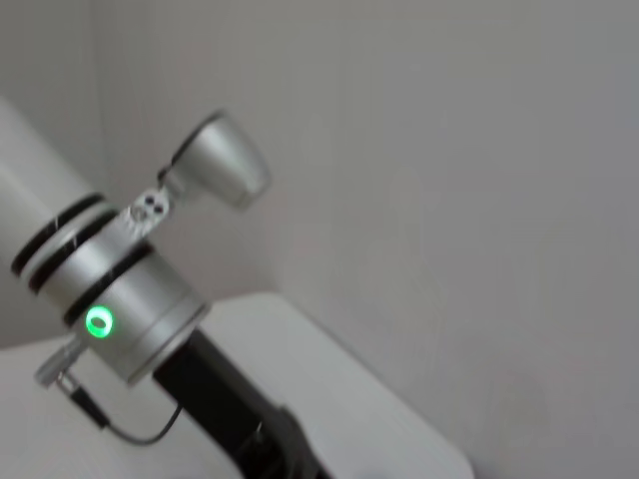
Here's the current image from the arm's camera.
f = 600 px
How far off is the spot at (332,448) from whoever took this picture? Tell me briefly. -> In this image, the depth of the spot at (332,448) is roughly 0.594 metres.
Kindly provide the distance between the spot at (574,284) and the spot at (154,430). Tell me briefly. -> Taking depth into account, the spot at (574,284) and the spot at (154,430) are 0.434 metres apart.
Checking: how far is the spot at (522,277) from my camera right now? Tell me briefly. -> The estimated depth of the spot at (522,277) from the camera is 0.545 metres.
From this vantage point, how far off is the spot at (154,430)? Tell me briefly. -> The spot at (154,430) is at a depth of 0.630 metres.
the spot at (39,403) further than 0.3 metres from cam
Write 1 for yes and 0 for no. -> 1
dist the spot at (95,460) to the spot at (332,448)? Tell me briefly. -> As the crow flies, the spot at (95,460) to the spot at (332,448) is 0.223 metres.
